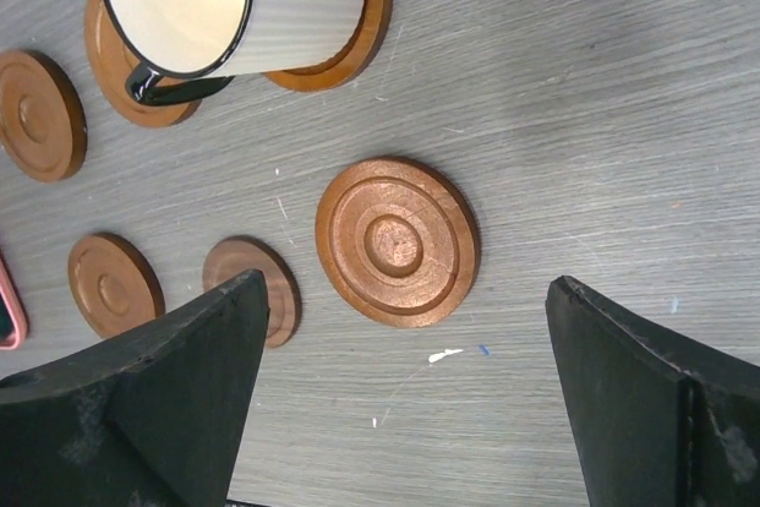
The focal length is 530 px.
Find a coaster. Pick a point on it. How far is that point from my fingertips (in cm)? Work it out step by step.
Where the fingertips would meet: pixel (406, 283), depth ≈ 14.9 cm
Coaster: pixel (395, 225), depth ≈ 32.5 cm
Forward = object depth − fingertip depth = 32.5 − 14.9 = 17.6 cm
Right of the fingertips ≈ -1.0 cm
Down from the fingertips ≈ -1.4 cm
Total distance = √(forward² + right² + down²) = √(17.6² + (-1.0)² + (-1.4)²) = 17.7 cm
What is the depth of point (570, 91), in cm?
26.7
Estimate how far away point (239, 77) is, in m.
0.35
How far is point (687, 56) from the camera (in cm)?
24.1
